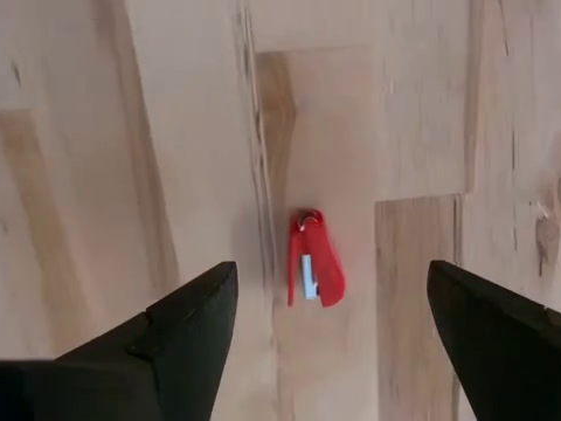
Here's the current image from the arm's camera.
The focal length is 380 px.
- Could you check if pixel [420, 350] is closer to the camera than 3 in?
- No
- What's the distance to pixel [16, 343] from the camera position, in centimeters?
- Pixel [16, 343] lies at roughly 18.3 cm from the camera.
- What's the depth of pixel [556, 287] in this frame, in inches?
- Pixel [556, 287] has a depth from the camera of 7.0 in.
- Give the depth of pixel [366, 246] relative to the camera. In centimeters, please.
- Pixel [366, 246] sits 17.0 cm from the camera.
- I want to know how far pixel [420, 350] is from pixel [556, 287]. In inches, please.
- Pixel [420, 350] and pixel [556, 287] are 2.9 in apart.
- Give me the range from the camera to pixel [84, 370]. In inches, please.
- Seen from the camera, pixel [84, 370] lies at a depth of 1.7 in.
